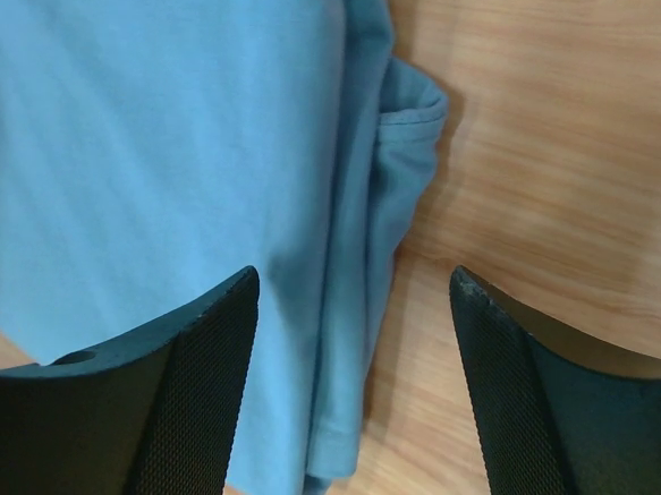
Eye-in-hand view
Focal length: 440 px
the fabric at pixel 212,116 axial distance ahead of gripper (cm) = 5.1
lateral gap from the jaws to the fabric at pixel 212,116 (cm; count left as positive) = 5.2
